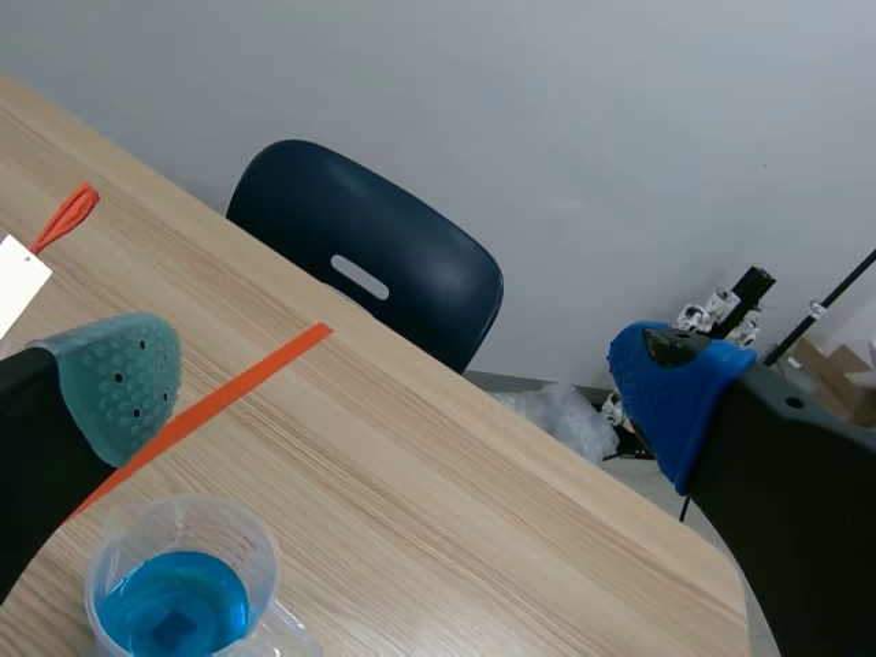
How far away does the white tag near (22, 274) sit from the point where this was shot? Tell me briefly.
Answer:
Maybe 33.3 centimetres.
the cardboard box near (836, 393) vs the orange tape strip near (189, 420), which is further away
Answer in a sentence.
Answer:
The cardboard box is farther.
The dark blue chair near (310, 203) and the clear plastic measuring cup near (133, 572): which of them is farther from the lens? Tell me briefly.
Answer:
Farther: the dark blue chair
